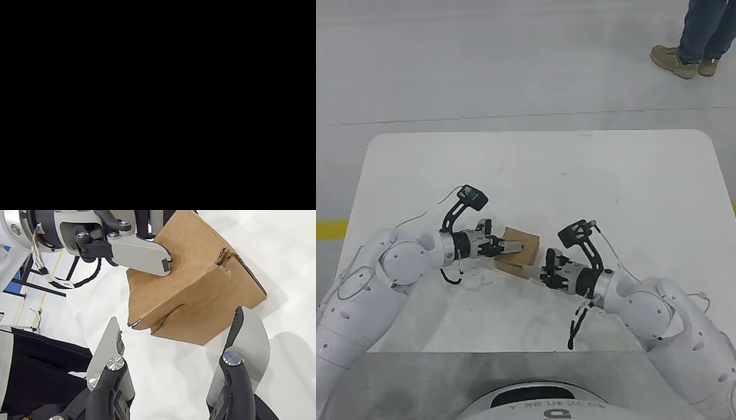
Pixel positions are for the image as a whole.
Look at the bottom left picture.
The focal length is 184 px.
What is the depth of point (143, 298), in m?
0.14
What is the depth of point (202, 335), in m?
0.18
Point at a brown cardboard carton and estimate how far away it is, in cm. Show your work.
Pixel: (195, 292)
Edge pixels: (136, 330), (228, 243)
Span in the image = sqrt((228 - 136)^2 + (330 - 243)^2) = 127 px
Actual span: about 8.9 cm
Depth = focal length * actual span / span in the image = 184 * 8.9 / 127 = 12.9 cm
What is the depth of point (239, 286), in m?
0.14
